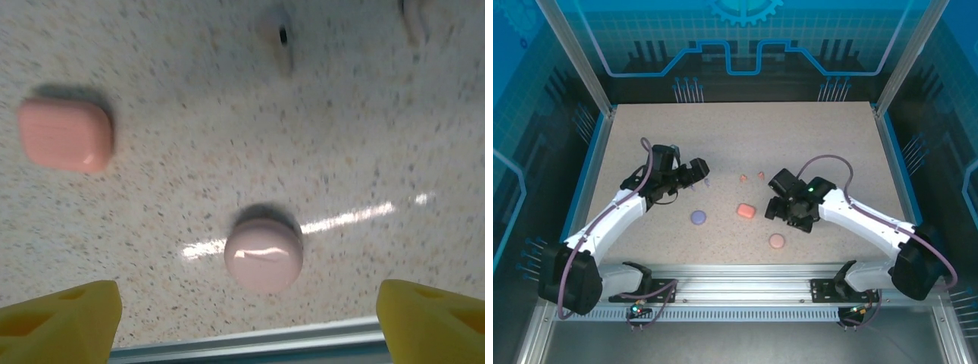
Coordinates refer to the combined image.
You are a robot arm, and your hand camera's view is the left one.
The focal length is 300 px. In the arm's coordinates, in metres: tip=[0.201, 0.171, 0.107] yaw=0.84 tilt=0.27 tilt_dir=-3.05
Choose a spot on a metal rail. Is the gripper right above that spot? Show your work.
Metal rail: at (250, 345)
Where the gripper would land: (277, 198)
Error right in the picture ≈ -0.018 m
Error up in the picture ≈ -0.119 m
Picture right, in the arm's axes = (cos(yaw), sin(yaw)) = (cos(0.84), sin(0.84)) = (0.667, 0.745)
Picture up, in the arm's axes = (-sin(yaw), cos(yaw)) = (-0.745, 0.667)
Move = error right · picture right + error up · picture up = -0.018 · (0.667, 0.745) + (-0.119) · (-0.745, 0.667) = (0.077, -0.093) m
Goal = tip + move = (0.201, 0.171) + (0.077, -0.093) = (0.278, 0.078) m
Distance to move = √(0.077² + (-0.093)²) = 0.121 m
Lined up (within 0.02 m)? 0.121 ≥ 0.02, so no
